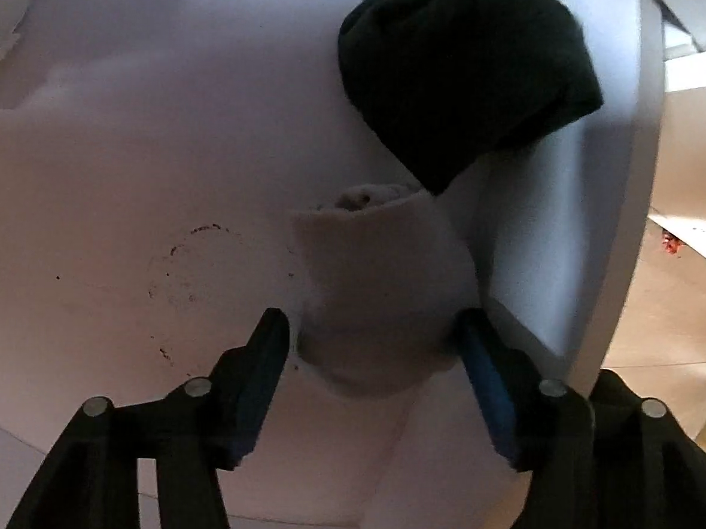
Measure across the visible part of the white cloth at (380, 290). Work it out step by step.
True size: about 5.2 cm
Edge pixels: (310, 293), (477, 286)
Size in the image = sqrt((477 - 310)^2 + (293 - 286)^2) = 167 px
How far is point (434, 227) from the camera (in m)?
0.105
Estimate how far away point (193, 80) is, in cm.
12.3
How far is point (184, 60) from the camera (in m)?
0.121
